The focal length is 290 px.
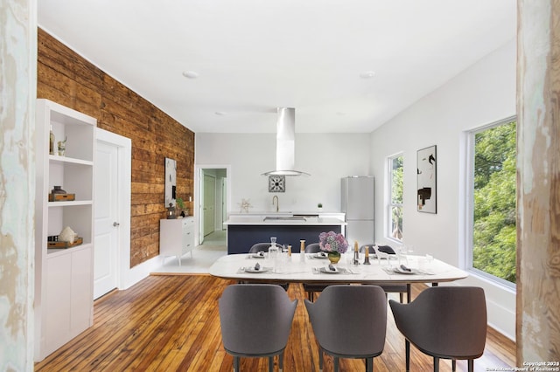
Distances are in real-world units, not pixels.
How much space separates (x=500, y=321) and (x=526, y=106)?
9.68 feet

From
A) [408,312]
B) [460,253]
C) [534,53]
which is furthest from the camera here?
[460,253]

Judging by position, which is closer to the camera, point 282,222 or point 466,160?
point 466,160

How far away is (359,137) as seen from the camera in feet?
22.9

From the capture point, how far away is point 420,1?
2.12m

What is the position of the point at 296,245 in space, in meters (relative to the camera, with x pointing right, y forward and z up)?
(0.26, 4.54, -0.95)

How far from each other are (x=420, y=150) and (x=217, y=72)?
3.08 meters

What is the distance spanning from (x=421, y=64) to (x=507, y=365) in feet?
9.37

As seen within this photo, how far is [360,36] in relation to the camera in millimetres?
2584

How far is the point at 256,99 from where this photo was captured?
437 centimetres

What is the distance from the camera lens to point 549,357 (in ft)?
1.94

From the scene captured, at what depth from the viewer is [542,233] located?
0.60m

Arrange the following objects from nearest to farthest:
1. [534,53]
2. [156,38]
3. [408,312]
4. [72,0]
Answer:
[534,53]
[408,312]
[72,0]
[156,38]

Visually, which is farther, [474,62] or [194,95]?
[194,95]

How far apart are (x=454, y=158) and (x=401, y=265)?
1807 mm

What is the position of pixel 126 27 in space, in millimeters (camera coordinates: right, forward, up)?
(-1319, 2469, 1364)

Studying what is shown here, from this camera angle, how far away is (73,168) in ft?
9.00

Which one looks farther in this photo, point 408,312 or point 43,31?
point 43,31

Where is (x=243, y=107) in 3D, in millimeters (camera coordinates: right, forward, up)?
(-612, 4844, 1320)

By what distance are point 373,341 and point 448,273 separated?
941 mm

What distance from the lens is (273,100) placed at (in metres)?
4.44

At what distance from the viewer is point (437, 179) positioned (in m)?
3.75

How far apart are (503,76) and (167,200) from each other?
16.4ft
